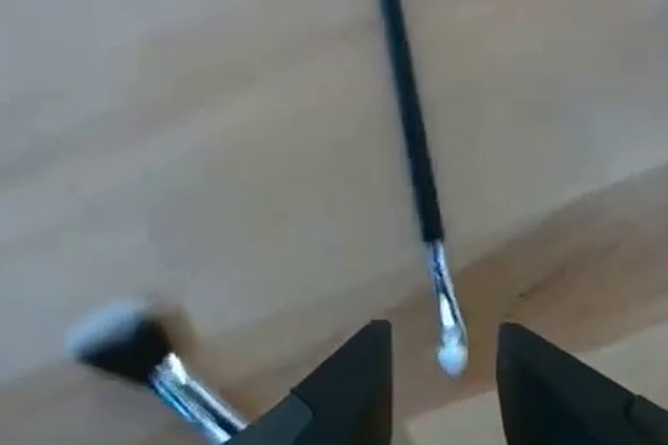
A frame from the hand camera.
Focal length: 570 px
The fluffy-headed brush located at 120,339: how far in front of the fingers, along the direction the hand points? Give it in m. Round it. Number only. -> 0.04
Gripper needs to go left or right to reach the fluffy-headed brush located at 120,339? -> left
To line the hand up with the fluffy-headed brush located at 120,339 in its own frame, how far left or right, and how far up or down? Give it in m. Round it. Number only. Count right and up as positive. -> -0.09, -0.02
